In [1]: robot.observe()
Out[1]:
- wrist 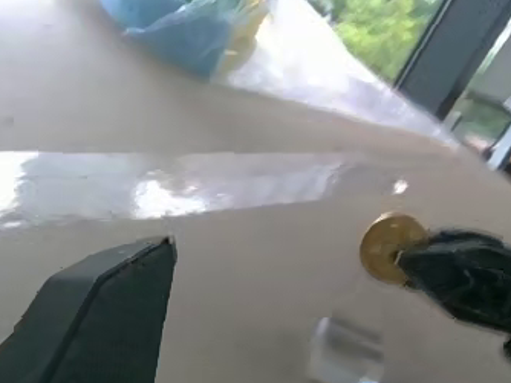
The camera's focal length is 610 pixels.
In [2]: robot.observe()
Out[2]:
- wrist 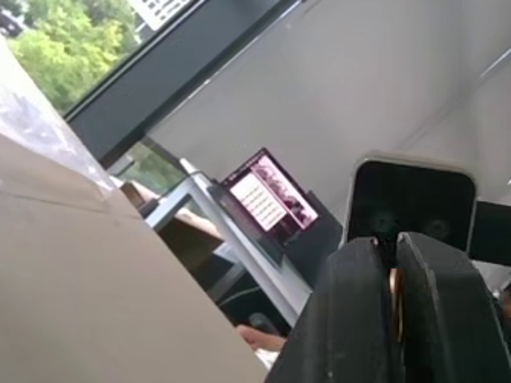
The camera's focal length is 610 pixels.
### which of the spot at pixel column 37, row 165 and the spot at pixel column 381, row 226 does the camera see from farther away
I'd go with the spot at pixel column 37, row 165.

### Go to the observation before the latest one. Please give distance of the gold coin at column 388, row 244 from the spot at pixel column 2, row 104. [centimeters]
I'd say 22 centimetres.

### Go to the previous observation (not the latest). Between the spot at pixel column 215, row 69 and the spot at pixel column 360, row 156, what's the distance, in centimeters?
roughly 15 centimetres

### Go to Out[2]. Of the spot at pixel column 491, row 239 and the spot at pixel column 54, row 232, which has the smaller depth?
That's the spot at pixel column 491, row 239.

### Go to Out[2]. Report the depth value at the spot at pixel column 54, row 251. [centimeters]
The spot at pixel column 54, row 251 sits about 48 centimetres away.

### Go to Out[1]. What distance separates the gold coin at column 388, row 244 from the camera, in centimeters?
25 centimetres or so.

